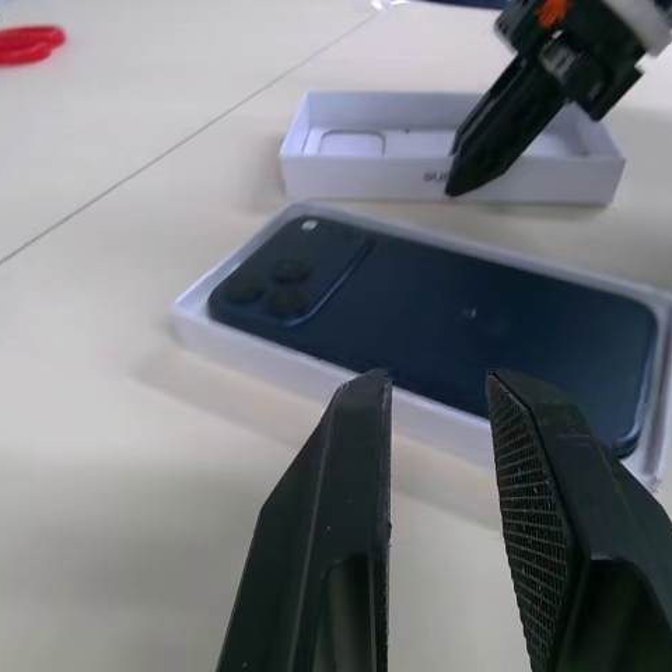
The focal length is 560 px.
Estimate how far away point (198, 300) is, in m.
0.21
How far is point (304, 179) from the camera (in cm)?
28.5
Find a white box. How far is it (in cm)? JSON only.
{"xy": [349, 136], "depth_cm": 33.9}
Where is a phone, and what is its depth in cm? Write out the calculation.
Position in the image: (349, 276)
Edge pixels: (240, 267), (649, 384)
Span in pixels = √((649 - 240)² + (384 - 267)²) = 425 px
True span ≈ 15.1 cm
Depth = focal length · true span / span in pixels = 560 · 15.1 / 425 = 19.9 cm
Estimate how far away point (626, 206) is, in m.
0.30
